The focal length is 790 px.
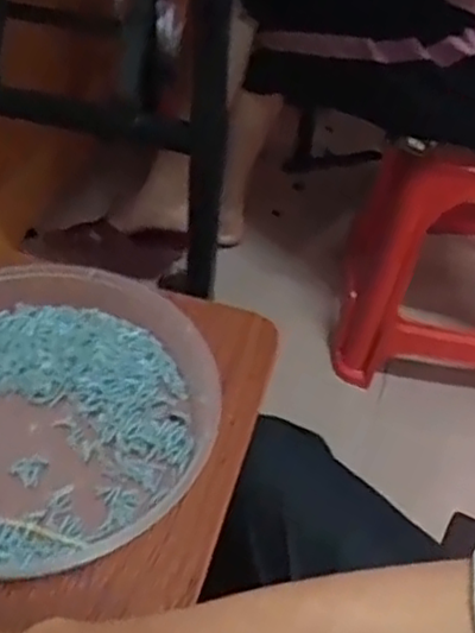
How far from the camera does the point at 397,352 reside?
1.21 metres

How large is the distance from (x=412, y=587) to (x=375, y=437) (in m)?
0.92

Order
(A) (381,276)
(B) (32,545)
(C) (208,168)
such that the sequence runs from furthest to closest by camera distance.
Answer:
1. (A) (381,276)
2. (C) (208,168)
3. (B) (32,545)

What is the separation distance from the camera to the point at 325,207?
1590 millimetres

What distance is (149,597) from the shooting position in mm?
439

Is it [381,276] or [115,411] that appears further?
[381,276]

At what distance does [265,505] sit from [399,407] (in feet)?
2.56

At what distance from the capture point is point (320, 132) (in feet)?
5.50

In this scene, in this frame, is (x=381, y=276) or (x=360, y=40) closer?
(x=360, y=40)

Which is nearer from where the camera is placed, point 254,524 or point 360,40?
point 254,524

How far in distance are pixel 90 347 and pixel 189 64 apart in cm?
37.6

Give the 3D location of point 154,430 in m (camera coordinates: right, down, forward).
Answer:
(-0.053, 0.073, 0.507)

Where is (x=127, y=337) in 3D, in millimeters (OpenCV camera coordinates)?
(-78, 15, 555)

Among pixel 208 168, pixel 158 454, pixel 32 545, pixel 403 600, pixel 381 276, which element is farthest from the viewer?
pixel 381 276

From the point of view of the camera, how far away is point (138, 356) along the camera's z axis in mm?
546

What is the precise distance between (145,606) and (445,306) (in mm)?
1058

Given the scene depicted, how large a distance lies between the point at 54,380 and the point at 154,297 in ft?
0.29

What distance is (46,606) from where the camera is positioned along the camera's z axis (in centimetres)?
42.8

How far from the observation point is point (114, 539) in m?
0.45

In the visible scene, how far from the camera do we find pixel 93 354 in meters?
0.54

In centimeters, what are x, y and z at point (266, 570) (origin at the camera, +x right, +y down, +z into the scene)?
(1.8, 16.2, 50.4)

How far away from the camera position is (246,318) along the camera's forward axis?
0.58m

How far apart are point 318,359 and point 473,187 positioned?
445 millimetres
